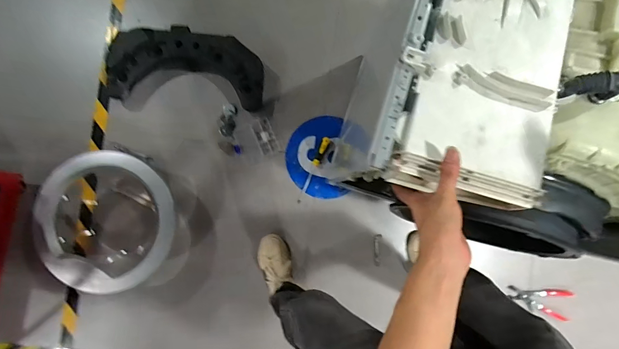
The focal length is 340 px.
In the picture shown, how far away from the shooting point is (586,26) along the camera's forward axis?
1.523 feet

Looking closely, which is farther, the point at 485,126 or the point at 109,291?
the point at 109,291

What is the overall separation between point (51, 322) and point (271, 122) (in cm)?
102.1

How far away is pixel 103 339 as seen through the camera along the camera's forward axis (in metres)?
1.13

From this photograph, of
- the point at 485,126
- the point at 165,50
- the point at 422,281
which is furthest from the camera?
the point at 165,50

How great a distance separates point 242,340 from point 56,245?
668 mm

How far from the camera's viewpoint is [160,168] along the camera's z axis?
1.12 meters

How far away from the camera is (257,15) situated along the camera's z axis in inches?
45.47

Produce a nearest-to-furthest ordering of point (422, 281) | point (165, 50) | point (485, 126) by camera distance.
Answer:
1. point (422, 281)
2. point (485, 126)
3. point (165, 50)

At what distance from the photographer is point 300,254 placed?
1.17 meters

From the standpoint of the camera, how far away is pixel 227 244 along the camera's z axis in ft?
3.85

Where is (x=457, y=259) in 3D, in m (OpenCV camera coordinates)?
(0.160, 0.092, 0.361)

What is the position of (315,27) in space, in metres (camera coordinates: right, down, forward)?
(0.022, -0.507, 1.156)

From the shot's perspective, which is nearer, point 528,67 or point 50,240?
point 528,67

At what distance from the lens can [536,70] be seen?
40.5 cm

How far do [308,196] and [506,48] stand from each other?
0.82 m

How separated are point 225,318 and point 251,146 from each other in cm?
61.0

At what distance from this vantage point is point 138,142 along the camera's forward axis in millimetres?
1118

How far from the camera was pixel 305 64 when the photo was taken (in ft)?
3.78

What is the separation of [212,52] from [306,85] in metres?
0.33

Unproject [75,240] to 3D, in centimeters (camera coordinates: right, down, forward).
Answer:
(-75.9, 21.3, 109.0)

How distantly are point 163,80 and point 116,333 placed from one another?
0.86 metres

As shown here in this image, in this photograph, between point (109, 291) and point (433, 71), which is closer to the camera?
point (433, 71)
